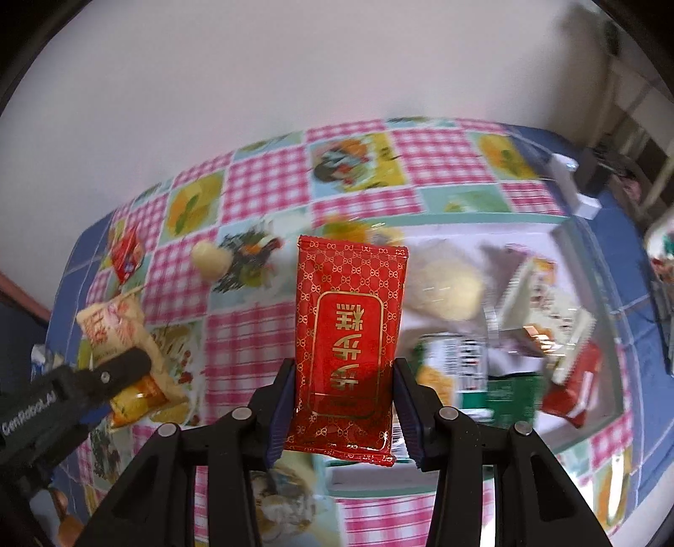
- For the pale round snack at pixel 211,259 to be deleted by the crop, which half of the frame should be trimmed off, left or right?
- Left
- Which way, right or left in the camera's view, would the yellow packet at pixel 120,331 move if kicked on the side turned away from the red packet at pixel 349,285?
- Right
- Reading the scene right to left like a line of text, which comes first, the yellow packet at pixel 120,331 or the red packet at pixel 349,285?
- The red packet
- Pulled directly away from the camera, would the pale round snack lead the way ahead of the yellow packet at pixel 120,331?
- Yes
- If the arm drove the camera straight at either of the red packet at pixel 349,285 or the pale round snack at the same speed, which would leave more time to stop before impact?
- The pale round snack
- To centre the pale round snack, which direction would be productive to pan, left or right?
- Left
